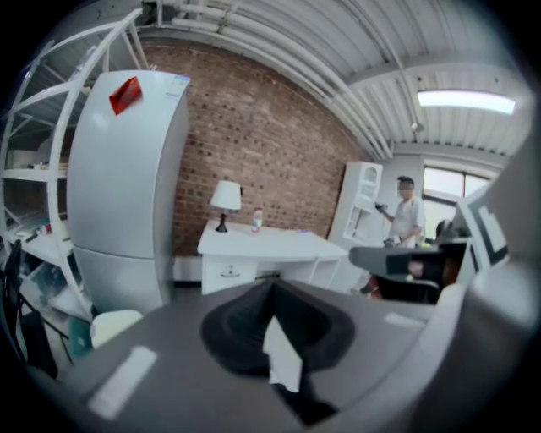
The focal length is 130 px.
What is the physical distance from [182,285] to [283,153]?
1.73 metres

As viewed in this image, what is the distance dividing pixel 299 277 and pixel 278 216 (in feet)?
2.25

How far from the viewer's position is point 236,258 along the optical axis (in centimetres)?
63.1

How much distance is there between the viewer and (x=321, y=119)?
141.2 cm

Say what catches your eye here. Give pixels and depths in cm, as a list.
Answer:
- drawer (230,271): 70.2 cm
- desk (263,246): 82.2 cm

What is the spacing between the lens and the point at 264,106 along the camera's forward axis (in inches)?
41.22

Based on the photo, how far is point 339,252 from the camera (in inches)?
42.44

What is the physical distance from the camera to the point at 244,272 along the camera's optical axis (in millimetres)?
738

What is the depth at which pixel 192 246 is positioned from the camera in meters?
1.06

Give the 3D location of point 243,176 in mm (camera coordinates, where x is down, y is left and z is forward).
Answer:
(-379, 259, 1150)

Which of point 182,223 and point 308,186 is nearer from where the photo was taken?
point 182,223

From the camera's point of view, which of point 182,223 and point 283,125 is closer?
point 182,223

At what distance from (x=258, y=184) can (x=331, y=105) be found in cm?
152.2

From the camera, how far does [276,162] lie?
1274mm

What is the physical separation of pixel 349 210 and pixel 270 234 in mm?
1314

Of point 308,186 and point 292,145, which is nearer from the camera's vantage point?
point 292,145

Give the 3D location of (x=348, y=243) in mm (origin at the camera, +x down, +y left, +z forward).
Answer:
(379, -1104, 1647)

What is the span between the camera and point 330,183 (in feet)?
5.75
